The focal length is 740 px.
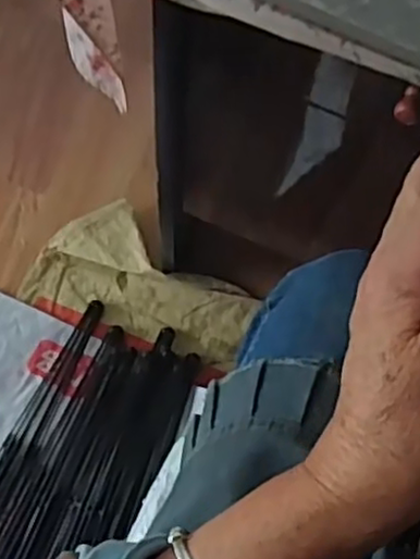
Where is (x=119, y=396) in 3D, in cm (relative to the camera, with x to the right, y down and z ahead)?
(-12.7, 16.8, 105.1)

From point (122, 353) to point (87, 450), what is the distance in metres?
0.14

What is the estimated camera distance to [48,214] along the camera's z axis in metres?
1.13

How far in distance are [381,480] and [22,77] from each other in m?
1.06

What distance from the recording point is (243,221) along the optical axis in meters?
1.12

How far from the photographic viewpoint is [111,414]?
1.04 m

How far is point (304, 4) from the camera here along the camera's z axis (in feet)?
1.15

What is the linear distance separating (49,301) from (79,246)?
3.56 inches

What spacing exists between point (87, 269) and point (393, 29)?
80.4 cm

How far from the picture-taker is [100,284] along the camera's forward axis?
1.10 m

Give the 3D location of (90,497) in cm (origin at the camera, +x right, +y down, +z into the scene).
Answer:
(-16.4, 30.2, 100.7)

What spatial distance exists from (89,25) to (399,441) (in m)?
0.33

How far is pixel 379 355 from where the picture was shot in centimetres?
22.9

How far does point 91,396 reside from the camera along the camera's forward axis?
1.06 meters

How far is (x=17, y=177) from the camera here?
114.7cm

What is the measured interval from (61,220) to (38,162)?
0.09 m

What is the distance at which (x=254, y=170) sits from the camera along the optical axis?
1096 millimetres

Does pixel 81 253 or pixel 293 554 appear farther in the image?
pixel 81 253

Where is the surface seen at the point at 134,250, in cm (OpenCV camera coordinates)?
(-10.4, -3.5, 108.1)
